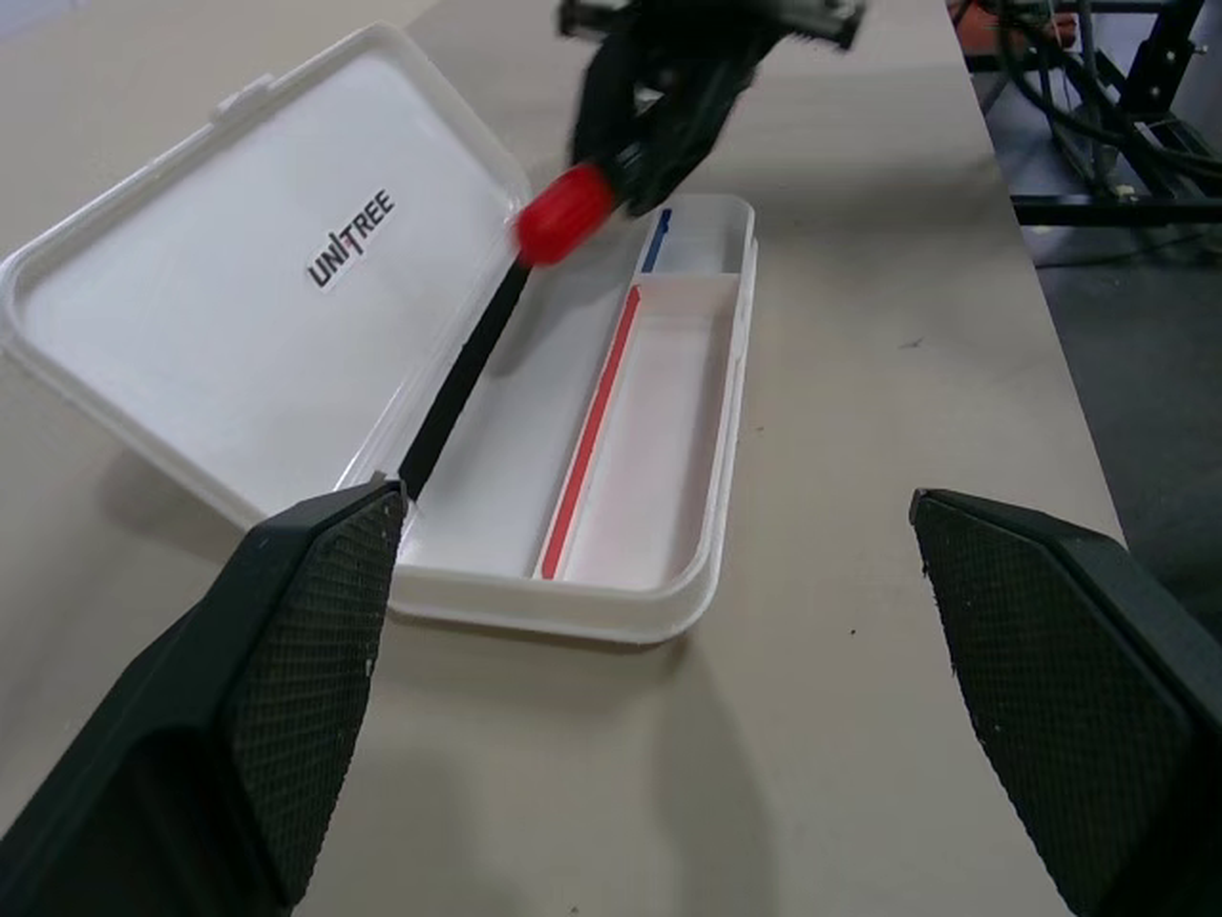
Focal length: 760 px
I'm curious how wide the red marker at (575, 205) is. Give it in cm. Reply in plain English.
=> The real-world width of the red marker at (575, 205) is close to 1.9 cm.
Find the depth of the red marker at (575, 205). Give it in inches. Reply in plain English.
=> The distance between the lens and the red marker at (575, 205) is 9.3 in.
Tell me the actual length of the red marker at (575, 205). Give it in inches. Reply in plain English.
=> Lengthwise, the red marker at (575, 205) comes in at around 1.4 in.
